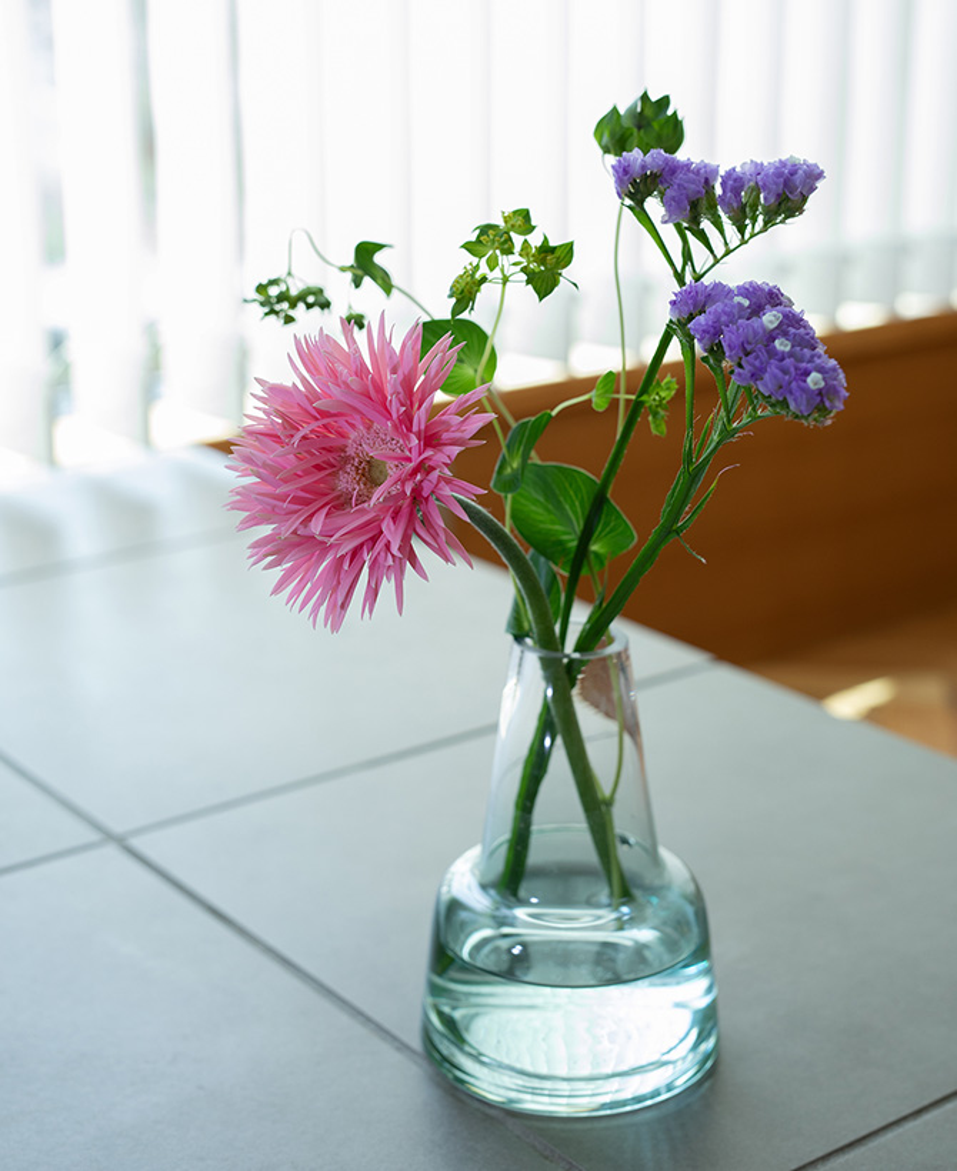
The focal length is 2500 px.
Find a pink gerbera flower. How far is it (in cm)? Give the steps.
Position in the image: (353, 467)
Edges: (302, 610), (413, 327)
Size in the image = √((413 - 302)² + (610 - 327)²) = 304 px
Actual size ≈ 9.6 cm
Depth = focal length × actual size / size in the image = 2500 × 9.6 / 304 = 78.9 cm
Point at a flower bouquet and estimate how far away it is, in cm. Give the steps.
Position in the image: (567, 736)
Edges: (546, 1107), (596, 129)
Size in the image = √((596 - 546)² + (1107 - 129)²) = 979 px
Actual size ≈ 34.6 cm
Depth = focal length × actual size / size in the image = 2500 × 34.6 / 979 = 88.4 cm
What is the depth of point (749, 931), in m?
1.06
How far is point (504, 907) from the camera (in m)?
0.91
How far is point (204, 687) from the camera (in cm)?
135.2
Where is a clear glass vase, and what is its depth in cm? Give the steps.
Position in the image: (569, 910)
Edges: (564, 657), (573, 1111)
Size in the image = √((573 - 564)² + (1111 - 657)²) = 454 px
Actual size ≈ 16.5 cm
Depth = focal length × actual size / size in the image = 2500 × 16.5 / 454 = 90.9 cm
